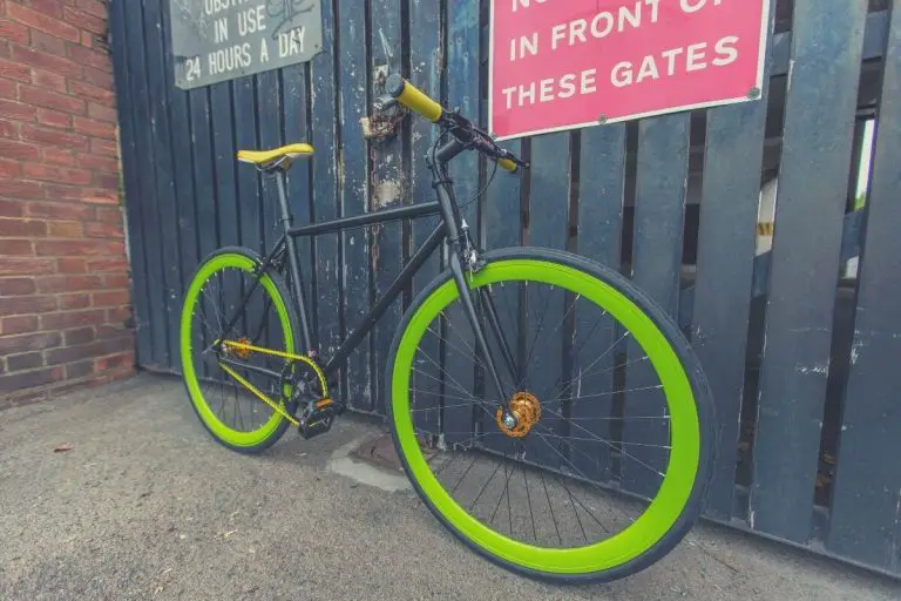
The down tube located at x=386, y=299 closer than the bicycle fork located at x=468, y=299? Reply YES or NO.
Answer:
NO
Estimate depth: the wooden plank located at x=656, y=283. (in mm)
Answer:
Approximately 1264 mm
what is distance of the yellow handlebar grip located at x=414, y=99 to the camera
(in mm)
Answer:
Approximately 990 mm
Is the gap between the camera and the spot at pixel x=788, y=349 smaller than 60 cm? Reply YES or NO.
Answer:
NO
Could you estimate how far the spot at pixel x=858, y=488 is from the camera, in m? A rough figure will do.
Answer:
Approximately 1.11 m
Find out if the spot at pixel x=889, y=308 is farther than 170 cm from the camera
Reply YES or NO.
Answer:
NO
